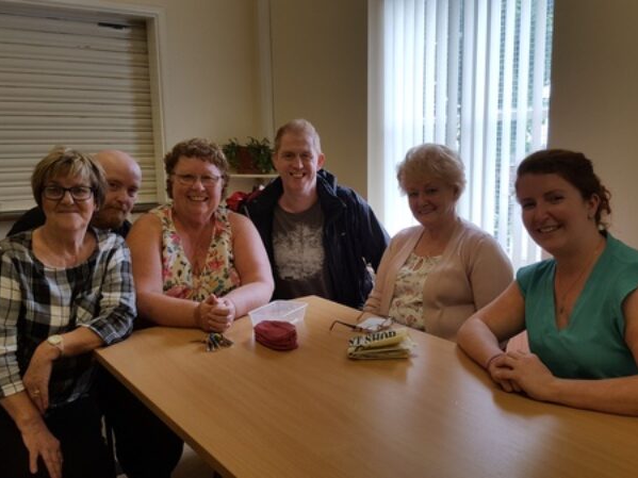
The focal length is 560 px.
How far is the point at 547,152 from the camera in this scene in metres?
1.39

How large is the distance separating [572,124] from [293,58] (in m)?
2.36

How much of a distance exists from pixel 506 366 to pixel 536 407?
13 centimetres

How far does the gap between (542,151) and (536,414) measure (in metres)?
0.67

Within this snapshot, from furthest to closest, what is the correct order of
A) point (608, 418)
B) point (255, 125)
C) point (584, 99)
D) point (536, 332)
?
point (255, 125), point (584, 99), point (536, 332), point (608, 418)

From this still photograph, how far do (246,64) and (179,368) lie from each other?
3439 millimetres

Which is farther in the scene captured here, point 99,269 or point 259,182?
point 259,182

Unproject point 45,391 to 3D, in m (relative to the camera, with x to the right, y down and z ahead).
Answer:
(-0.74, 0.41, 1.57)

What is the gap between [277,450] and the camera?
1047mm

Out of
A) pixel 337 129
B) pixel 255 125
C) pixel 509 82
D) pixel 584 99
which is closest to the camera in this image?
pixel 584 99

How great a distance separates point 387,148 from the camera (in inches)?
142

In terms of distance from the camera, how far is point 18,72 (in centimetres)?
375

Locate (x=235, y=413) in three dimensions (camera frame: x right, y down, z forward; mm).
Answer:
(-175, 370, 1206)

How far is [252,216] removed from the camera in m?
2.46

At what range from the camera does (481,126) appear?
2877mm

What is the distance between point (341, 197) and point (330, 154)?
1.53m

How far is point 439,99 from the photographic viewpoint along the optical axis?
124 inches

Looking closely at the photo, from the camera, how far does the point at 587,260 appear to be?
1.35m

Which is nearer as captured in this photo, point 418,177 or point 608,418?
point 608,418

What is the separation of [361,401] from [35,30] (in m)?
3.63

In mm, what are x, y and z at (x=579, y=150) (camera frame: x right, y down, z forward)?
(1110, -376, 2326)

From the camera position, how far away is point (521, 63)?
2.64m

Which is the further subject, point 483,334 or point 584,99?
point 584,99
